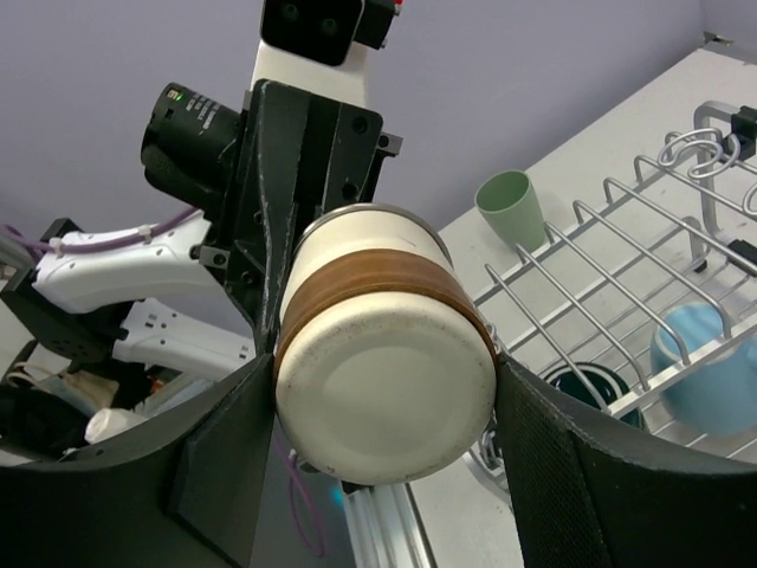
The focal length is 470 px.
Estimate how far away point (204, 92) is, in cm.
61.8
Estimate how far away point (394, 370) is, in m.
0.115
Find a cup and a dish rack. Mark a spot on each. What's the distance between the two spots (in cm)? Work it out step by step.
Cup: at (513, 221), depth: about 61.3 cm
Dish rack: at (610, 304), depth: about 56.6 cm
Offset in the image plane: about 15.2 cm
Depth offset = 61.3 - 56.6 = 4.7 cm
Straight-line distance = sqrt(offset in the image plane^2 + depth offset^2) = sqrt(15.2^2 + 4.7^2) = 15.9 cm
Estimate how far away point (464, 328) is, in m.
0.114
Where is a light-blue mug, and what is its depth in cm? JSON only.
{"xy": [713, 399], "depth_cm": 35.9}
